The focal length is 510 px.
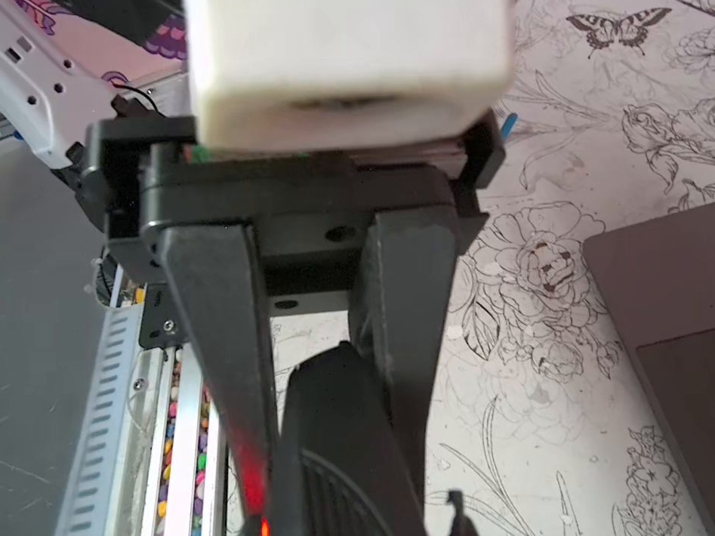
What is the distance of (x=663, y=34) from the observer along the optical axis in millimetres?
467

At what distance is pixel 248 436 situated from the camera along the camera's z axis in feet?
0.368

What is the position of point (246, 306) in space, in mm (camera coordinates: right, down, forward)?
(-24, 8, 112)

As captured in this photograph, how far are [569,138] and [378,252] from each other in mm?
384

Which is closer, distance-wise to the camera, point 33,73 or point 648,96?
point 33,73

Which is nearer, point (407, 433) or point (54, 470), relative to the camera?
point (407, 433)

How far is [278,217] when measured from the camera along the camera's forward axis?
114 millimetres

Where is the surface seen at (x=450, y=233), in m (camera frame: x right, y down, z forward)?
(0.021, -0.007, 0.115)

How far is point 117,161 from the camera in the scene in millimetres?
121

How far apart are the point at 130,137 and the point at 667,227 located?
36.5 centimetres

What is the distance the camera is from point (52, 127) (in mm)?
344

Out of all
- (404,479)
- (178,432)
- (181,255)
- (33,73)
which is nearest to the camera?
(404,479)

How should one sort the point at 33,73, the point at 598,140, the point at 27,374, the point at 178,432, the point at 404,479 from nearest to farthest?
the point at 404,479, the point at 33,73, the point at 178,432, the point at 598,140, the point at 27,374

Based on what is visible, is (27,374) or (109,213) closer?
(109,213)

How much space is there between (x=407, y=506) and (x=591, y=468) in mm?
274

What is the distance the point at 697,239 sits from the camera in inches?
13.76

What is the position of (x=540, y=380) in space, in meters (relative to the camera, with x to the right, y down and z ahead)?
(0.122, 0.070, 0.341)

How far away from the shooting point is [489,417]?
0.338 metres

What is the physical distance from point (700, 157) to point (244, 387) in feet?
1.360

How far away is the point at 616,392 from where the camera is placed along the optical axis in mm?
324

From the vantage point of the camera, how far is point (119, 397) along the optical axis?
43.4 cm

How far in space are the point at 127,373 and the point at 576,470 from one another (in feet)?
1.183

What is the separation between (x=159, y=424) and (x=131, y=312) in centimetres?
11.7
